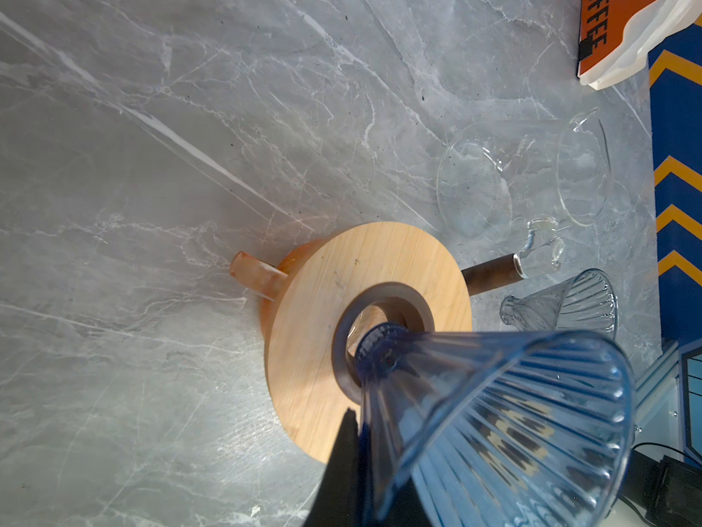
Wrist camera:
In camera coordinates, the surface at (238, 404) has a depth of 22.3 cm.
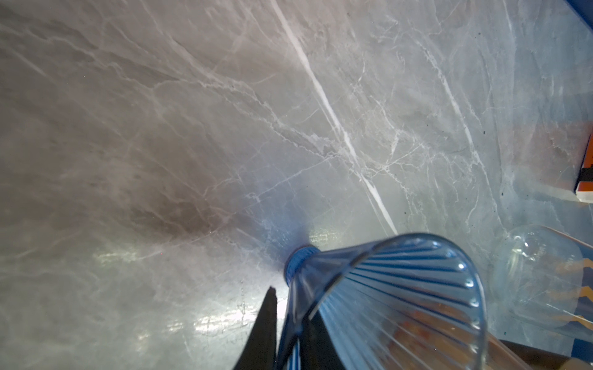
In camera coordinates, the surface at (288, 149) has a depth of 13.1 cm.
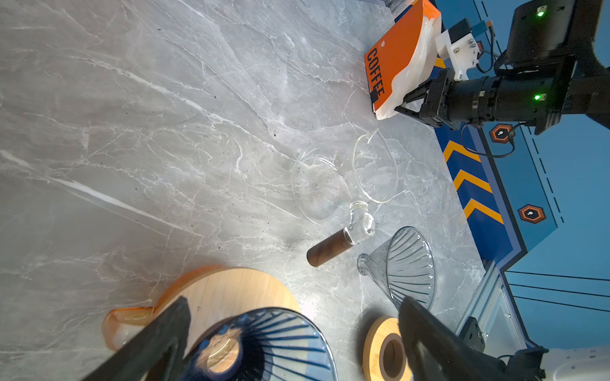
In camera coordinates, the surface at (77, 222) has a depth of 18.1 cm.
